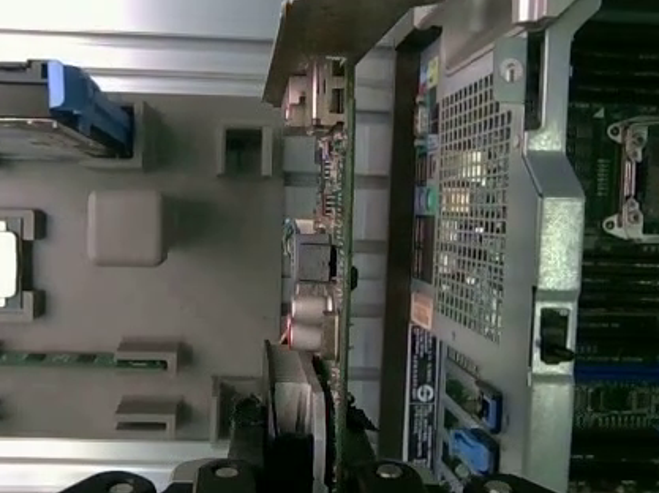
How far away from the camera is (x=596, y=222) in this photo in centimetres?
38.8

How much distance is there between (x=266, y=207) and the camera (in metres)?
0.374

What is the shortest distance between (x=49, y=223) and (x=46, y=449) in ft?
0.459

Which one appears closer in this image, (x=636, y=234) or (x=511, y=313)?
(x=511, y=313)

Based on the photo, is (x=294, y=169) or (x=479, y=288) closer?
(x=479, y=288)

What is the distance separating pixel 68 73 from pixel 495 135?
0.556 ft

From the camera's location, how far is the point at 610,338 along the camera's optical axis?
39.3 centimetres

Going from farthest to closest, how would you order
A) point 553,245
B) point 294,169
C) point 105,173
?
point 294,169
point 105,173
point 553,245

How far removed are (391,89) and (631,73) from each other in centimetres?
14.1

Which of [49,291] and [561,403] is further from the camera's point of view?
[49,291]

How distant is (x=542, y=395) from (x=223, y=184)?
0.711ft

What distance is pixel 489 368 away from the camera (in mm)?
263

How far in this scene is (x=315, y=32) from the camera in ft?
0.378

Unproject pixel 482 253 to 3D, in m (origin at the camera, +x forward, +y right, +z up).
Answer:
(0.275, 0.065, -0.003)

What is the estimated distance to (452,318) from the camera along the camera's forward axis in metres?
0.308

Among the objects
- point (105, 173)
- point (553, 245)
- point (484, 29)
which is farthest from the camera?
point (105, 173)

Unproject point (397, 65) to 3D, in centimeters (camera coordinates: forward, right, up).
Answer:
(36.8, 3.9, 10.6)

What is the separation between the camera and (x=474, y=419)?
0.315 meters

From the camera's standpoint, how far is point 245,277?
0.375 meters

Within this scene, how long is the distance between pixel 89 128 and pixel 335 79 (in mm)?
156

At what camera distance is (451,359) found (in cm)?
36.4

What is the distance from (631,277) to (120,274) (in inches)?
12.08

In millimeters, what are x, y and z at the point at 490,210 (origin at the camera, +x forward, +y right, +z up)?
(266, 66, 15)
